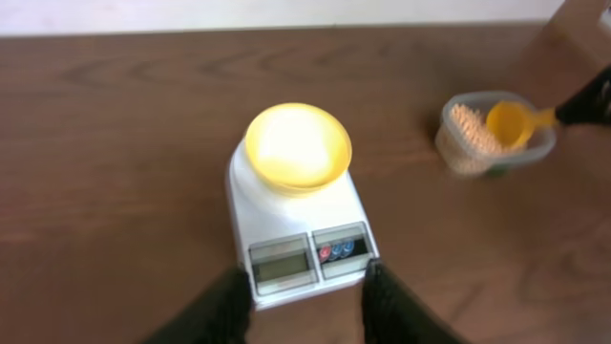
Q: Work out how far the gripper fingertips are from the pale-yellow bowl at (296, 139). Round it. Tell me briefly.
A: It measures 31 centimeters.
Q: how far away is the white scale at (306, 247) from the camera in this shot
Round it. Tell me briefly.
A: I'd estimate 35 centimeters.
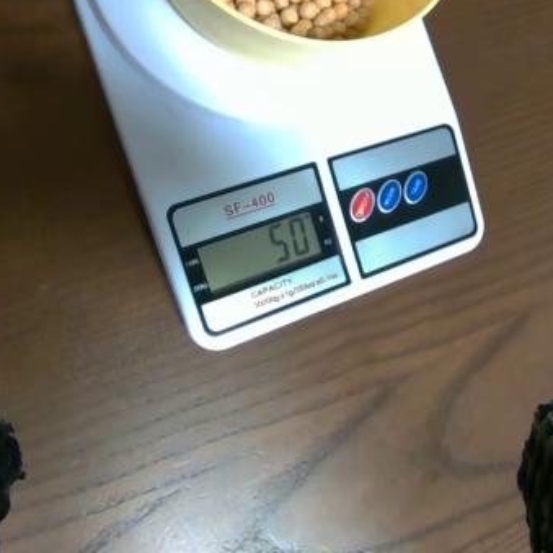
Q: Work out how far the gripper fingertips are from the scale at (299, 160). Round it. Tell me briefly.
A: It measures 15 centimeters.
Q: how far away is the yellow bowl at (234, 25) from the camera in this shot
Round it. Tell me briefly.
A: I'd estimate 17 centimeters.
